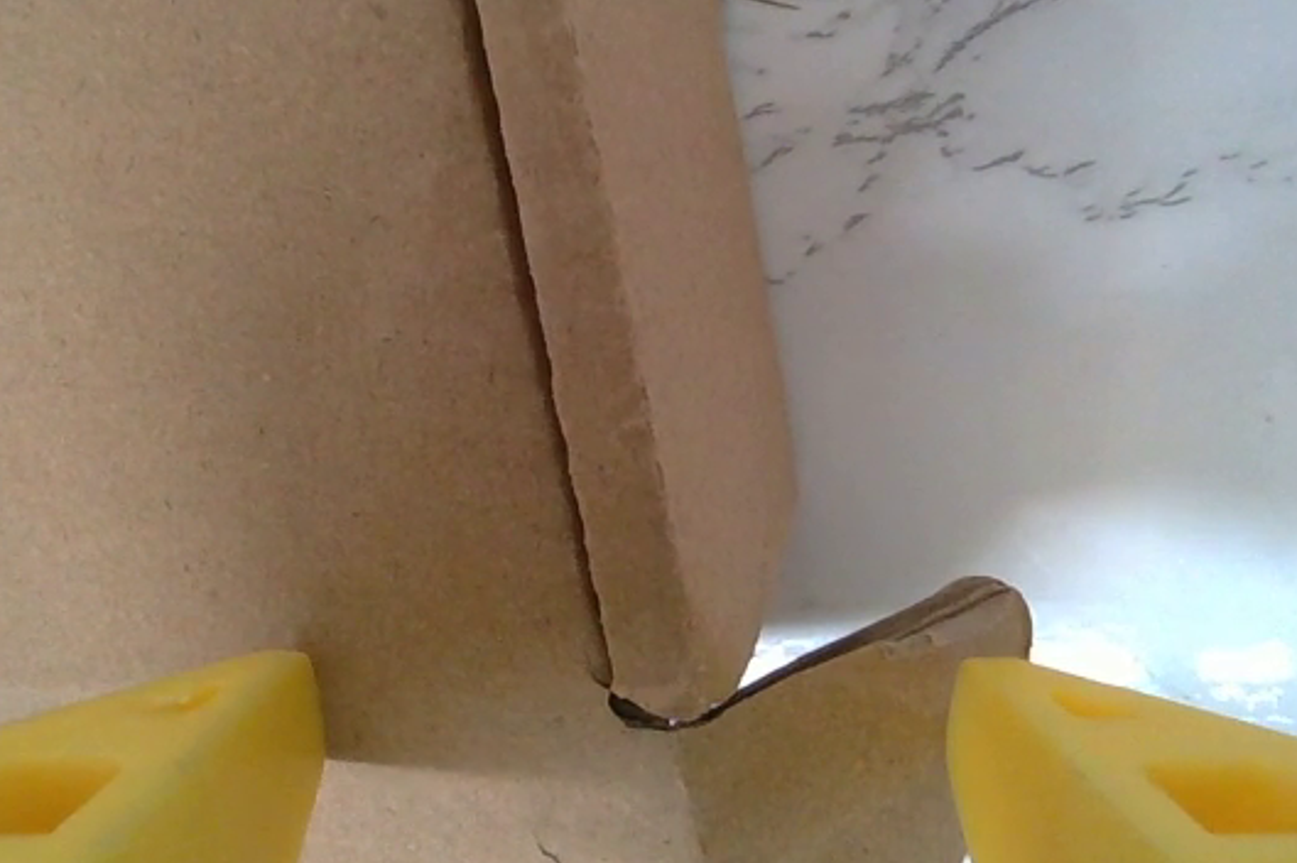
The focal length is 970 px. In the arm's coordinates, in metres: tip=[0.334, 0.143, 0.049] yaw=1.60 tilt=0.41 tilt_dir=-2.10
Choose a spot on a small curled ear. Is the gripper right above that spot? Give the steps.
Small curled ear: at (886, 704)
Where the gripper would land: (635, 704)
Gap right in the picture ≈ 0.022 m
Gap up in the picture ≈ -0.004 m
Picture right, in the arm's axes = (cos(yaw), sin(yaw)) = (cos(1.60), sin(1.60)) = (-0.029, 1.000)
Picture up, in the arm's axes = (-sin(yaw), cos(yaw)) = (-1.000, -0.029)
Move = gap right * picture right + gap up * picture up = 0.022 * (-0.029, 1.000) + (-0.004) * (-1.000, -0.029) = (0.003, 0.022) m
Target = tip + move = (0.334, 0.143) + (0.003, 0.022) = (0.337, 0.165) m
Distance to move = sqrt(0.003^2 + 0.022^2) = 0.022 m
Lined up (within 0.02 m)? 0.022 >= 0.02, so no
